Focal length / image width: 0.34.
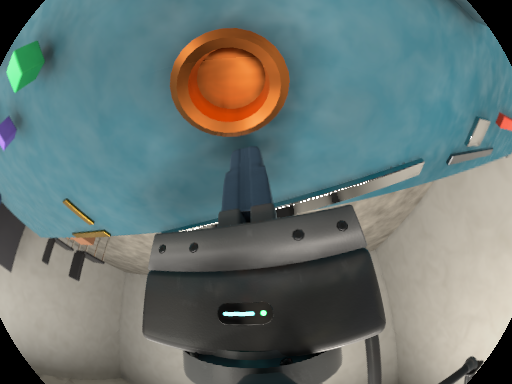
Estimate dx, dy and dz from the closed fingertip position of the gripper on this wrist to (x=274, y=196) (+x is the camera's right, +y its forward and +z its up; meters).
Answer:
(0.026, 0.070, -0.024)

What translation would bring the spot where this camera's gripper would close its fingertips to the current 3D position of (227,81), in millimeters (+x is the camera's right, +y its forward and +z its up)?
(-15, -33, 54)

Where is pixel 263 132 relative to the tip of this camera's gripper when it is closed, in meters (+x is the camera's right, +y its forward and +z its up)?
(0.010, 0.004, 0.029)

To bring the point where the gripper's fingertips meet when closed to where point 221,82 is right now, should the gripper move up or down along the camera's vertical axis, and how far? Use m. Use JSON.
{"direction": "up", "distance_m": 0.054}

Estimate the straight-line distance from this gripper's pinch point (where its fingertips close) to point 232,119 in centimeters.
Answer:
4.1

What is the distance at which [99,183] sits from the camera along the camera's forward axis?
159 mm

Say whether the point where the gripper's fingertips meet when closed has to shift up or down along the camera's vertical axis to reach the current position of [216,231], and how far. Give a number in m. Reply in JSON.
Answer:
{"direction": "down", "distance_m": 0.036}

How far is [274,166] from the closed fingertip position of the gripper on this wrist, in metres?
0.041

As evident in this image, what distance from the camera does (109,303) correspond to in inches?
128.24

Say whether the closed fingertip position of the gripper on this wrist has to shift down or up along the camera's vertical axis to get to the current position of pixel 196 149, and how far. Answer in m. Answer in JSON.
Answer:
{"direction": "up", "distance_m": 0.018}

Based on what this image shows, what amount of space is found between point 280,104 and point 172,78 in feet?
0.208

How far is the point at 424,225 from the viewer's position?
1.776 meters

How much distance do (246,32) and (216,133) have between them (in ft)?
0.208

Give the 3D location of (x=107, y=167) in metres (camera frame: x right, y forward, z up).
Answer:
(-0.168, 0.142, 0.028)

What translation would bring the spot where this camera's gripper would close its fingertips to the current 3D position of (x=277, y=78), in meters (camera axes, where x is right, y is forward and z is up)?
(0.016, -0.053, 0.041)

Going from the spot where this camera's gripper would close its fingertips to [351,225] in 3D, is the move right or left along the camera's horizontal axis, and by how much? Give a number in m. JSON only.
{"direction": "right", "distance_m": 0.041}

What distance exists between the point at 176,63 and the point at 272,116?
6.4cm

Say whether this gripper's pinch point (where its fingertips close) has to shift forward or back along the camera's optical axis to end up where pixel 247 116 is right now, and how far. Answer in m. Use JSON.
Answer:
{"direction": "back", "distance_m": 0.031}

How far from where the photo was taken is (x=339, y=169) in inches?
6.73

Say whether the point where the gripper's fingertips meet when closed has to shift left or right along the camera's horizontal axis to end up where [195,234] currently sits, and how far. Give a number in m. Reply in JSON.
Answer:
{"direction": "left", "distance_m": 0.022}
